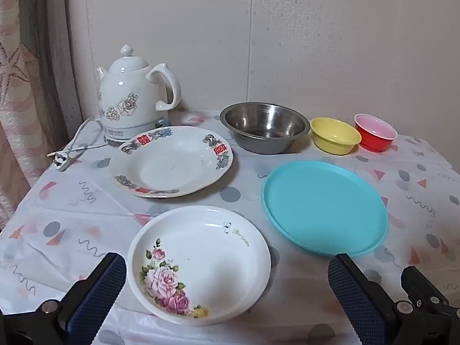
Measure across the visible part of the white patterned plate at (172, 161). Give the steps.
Physical span: about 19.4 cm
Edges: (110, 170), (232, 154)
Apparent span = sqrt((232 - 110)^2 + (170 - 154)^2) = 123 px
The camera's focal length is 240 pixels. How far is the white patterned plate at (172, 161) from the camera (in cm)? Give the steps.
Depth = focal length * physical span / apparent span = 240 * 19.4 / 123 = 37.9 cm
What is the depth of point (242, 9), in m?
0.447
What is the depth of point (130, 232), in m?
0.291
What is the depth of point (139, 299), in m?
0.197
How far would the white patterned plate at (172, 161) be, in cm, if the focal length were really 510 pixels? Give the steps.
Depth = focal length * physical span / apparent span = 510 * 19.4 / 123 = 80.4 cm
